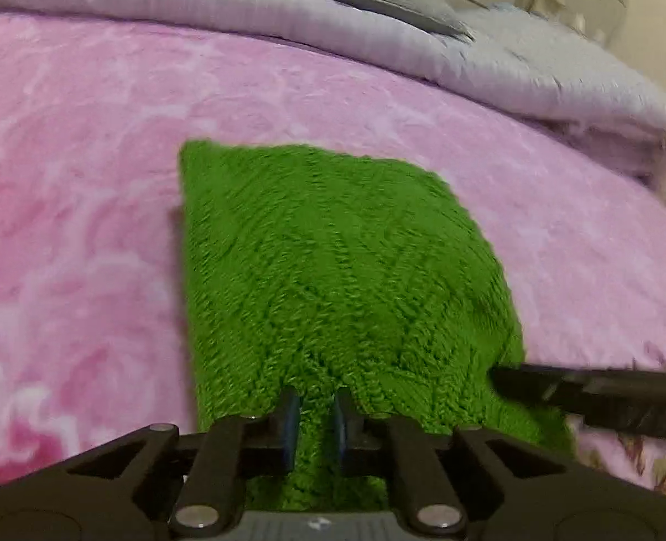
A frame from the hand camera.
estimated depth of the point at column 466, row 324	19.2 centimetres
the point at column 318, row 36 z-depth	68.5 centimetres
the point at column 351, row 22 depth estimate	68.0 centimetres
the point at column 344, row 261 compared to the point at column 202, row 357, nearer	The point at column 202, row 357
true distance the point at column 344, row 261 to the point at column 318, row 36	65.4 centimetres
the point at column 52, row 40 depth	47.5 centimetres
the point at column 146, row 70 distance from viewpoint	45.3 centimetres
